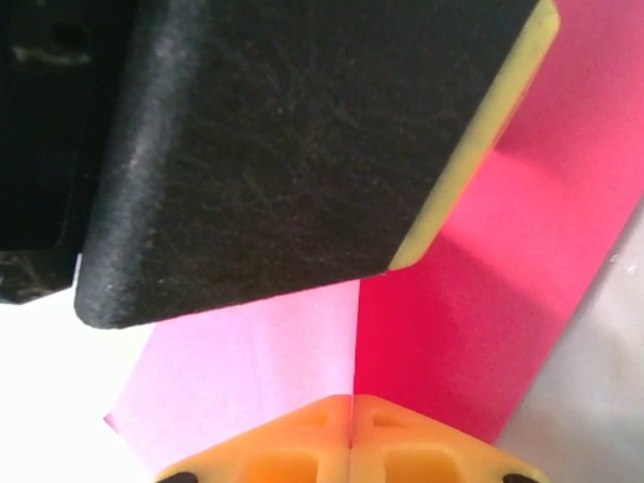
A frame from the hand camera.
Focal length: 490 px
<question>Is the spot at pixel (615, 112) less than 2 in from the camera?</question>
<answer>no</answer>
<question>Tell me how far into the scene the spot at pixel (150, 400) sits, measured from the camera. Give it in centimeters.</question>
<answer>about 15.3 cm</answer>
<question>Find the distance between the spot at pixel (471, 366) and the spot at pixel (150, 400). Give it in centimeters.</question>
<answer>about 10.3 cm</answer>
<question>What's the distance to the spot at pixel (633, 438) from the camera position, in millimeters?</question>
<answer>about 78 mm</answer>
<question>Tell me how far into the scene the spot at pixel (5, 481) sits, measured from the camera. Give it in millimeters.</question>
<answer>about 200 mm</answer>
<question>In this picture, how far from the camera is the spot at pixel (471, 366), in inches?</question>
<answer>about 3.7 in</answer>
